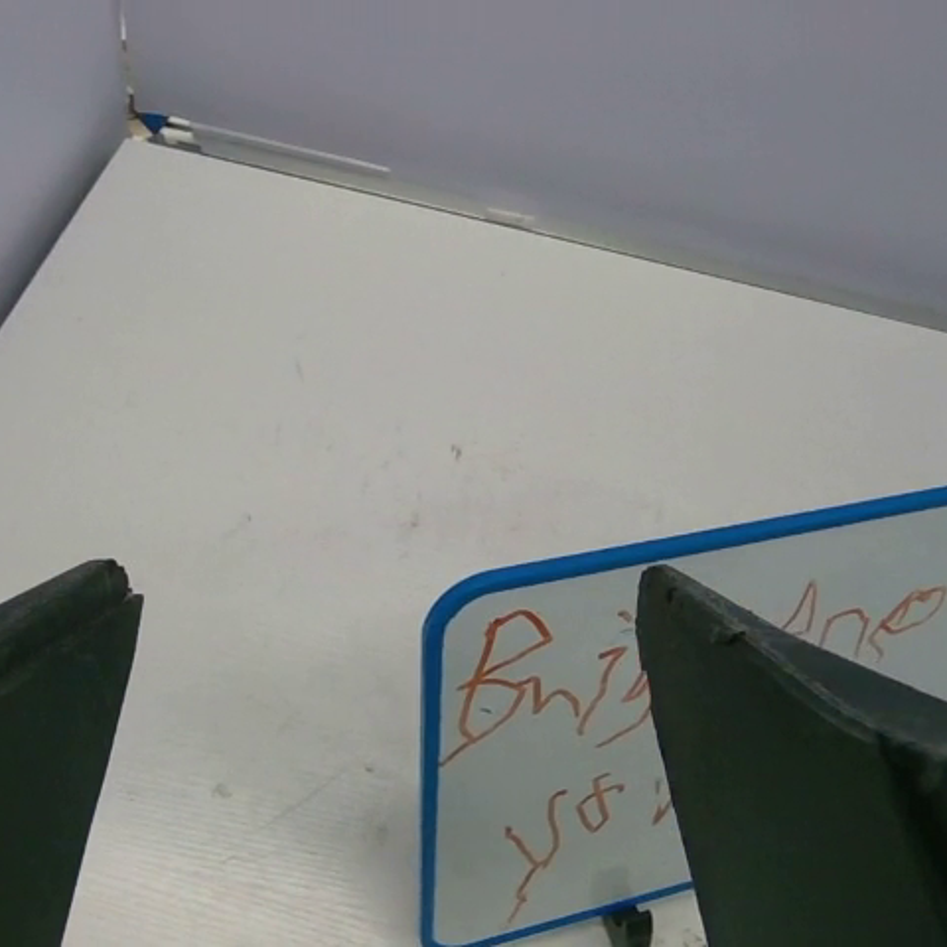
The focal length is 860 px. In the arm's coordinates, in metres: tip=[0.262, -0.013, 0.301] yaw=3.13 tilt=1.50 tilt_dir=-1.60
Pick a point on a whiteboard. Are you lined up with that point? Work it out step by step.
Whiteboard: pixel (762, 573)
Spot straight below the gripper: (312, 888)
Error right in the picture: about 0.136 m
Error up in the picture: about 0.067 m
Picture right, in the arm's axes = (cos(yaw), sin(yaw)) = (cos(3.13), sin(3.13)) = (-1.000, 0.012)
Picture up, in the arm's axes = (-sin(yaw), cos(yaw)) = (-0.012, -1.000)
Move = error right * picture right + error up * picture up = 0.136 * (-1.000, 0.012) + 0.067 * (-0.012, -1.000) = (-0.137, -0.065) m
Goal = tip + move = (0.262, -0.013) + (-0.137, -0.065) = (0.125, -0.078) m
Distance to move = sqrt((-0.137)^2 + (-0.065)^2) = 0.152 m
Lined up (within 0.02 m)? 0.152 >= 0.02, so no
